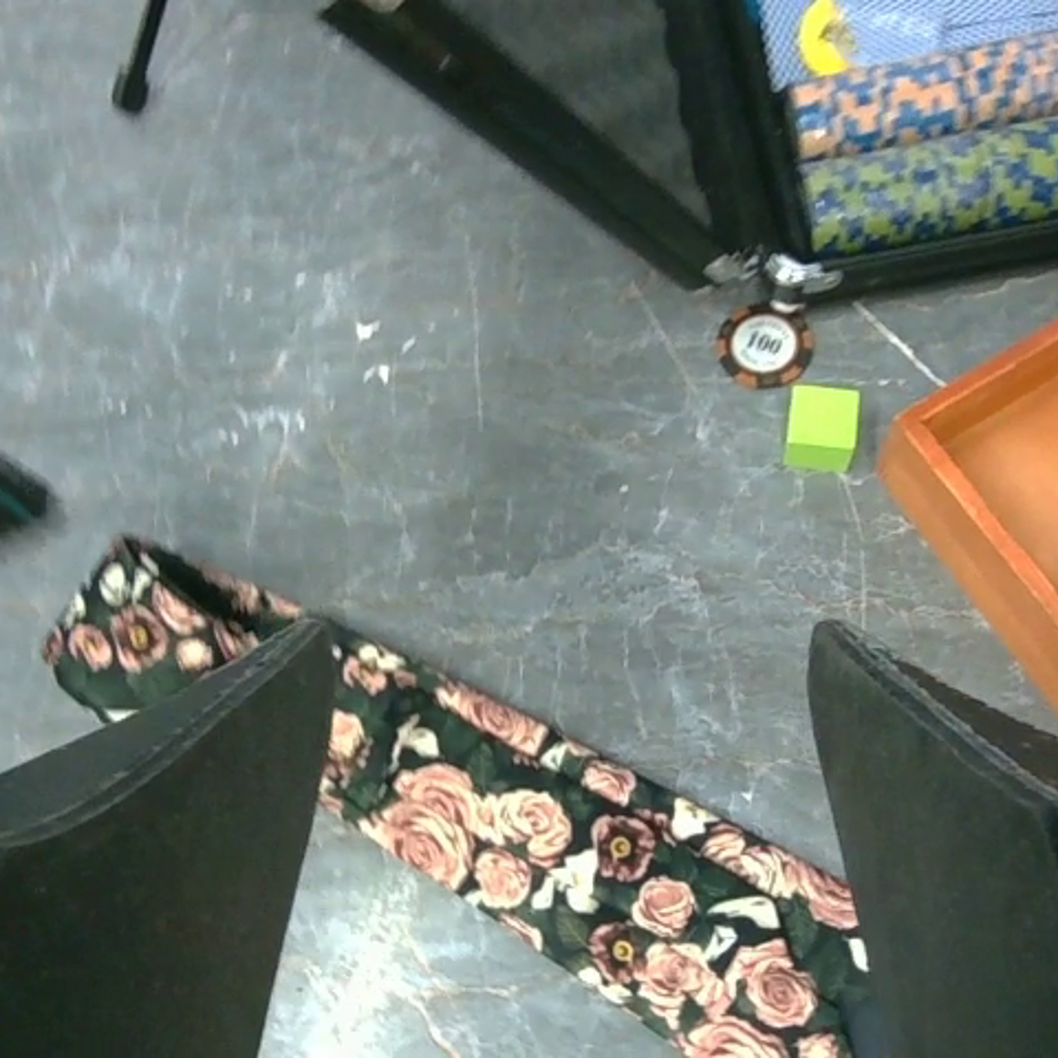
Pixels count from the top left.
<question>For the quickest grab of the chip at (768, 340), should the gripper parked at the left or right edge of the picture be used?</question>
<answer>right</answer>
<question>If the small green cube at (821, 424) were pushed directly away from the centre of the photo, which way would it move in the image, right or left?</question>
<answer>right</answer>
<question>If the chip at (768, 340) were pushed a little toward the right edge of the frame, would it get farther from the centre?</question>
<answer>yes</answer>
